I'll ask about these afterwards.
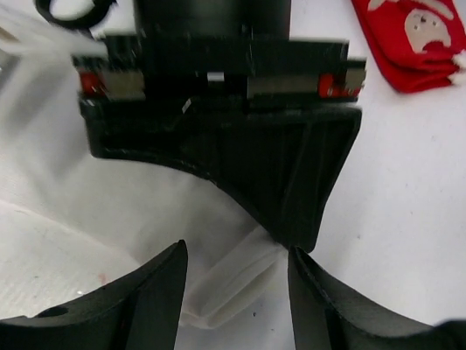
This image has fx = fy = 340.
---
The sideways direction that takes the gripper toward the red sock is right.
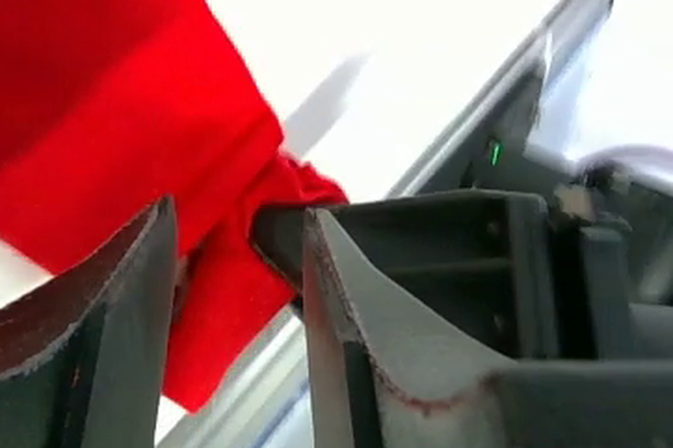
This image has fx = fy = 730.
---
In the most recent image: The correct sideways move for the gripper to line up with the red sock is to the left.
